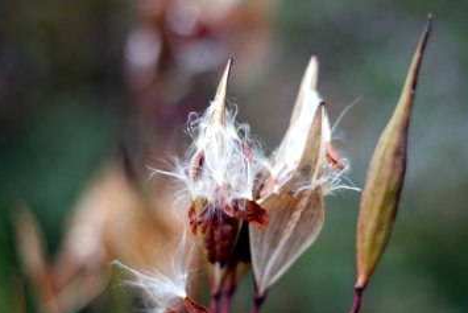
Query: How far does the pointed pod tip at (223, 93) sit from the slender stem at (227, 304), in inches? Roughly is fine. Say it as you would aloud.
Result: three inches
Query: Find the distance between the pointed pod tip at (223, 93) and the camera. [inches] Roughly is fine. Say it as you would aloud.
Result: sixteen inches
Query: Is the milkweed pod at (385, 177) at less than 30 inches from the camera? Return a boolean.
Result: true
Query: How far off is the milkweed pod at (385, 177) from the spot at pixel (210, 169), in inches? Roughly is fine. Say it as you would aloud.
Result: two inches
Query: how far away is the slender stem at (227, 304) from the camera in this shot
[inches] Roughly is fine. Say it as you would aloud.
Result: eighteen inches
